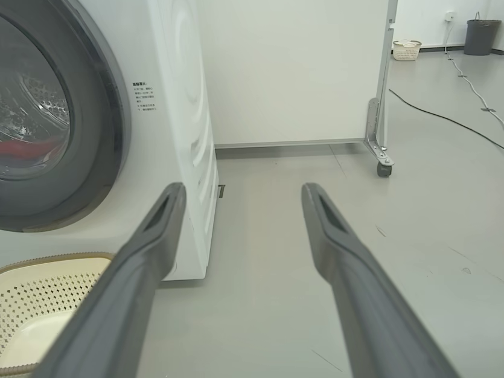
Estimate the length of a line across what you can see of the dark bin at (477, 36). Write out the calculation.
Real size: about 27.1 cm
Edge pixels: (465, 35), (495, 38)
Apparent size = sqrt((495 - 465)^2 + (38 - 35)^2) = 30 px
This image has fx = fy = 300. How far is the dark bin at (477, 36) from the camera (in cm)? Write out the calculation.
Distance from the camera = focal length * real size / apparent size = 300 * 27.1 / 30 = 271.0 cm
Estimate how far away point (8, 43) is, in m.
0.46
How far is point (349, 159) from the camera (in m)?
1.22
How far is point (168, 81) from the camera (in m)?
0.47
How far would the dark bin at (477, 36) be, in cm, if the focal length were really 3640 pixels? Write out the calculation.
Distance from the camera = focal length * real size / apparent size = 3640 * 27.1 / 30 = 3288.1 cm
